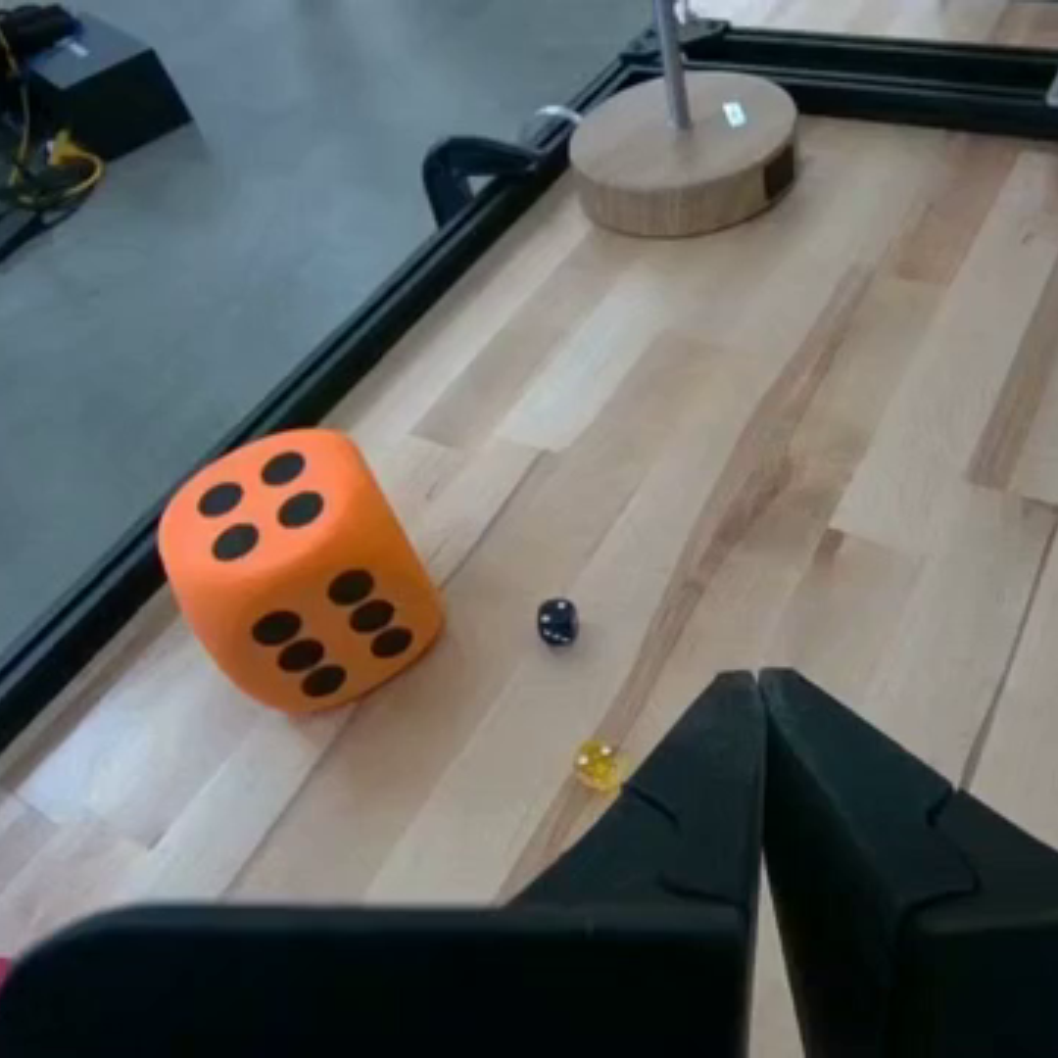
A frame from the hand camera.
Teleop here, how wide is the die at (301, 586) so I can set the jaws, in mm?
78 millimeters

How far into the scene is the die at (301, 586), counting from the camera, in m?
0.333 meters

